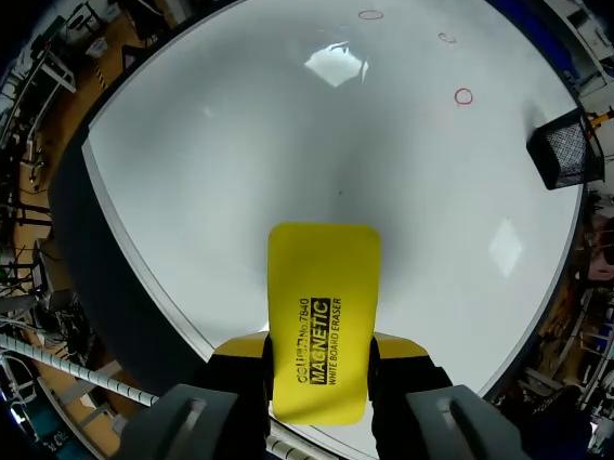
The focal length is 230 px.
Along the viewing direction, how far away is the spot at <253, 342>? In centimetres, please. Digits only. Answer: 8.4
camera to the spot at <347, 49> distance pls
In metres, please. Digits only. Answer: 0.177
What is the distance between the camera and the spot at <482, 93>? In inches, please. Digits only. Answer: 6.8
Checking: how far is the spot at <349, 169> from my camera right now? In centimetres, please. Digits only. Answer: 16.8
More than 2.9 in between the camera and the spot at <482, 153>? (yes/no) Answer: yes
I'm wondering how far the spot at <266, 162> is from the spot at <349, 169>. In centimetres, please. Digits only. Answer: 6.3
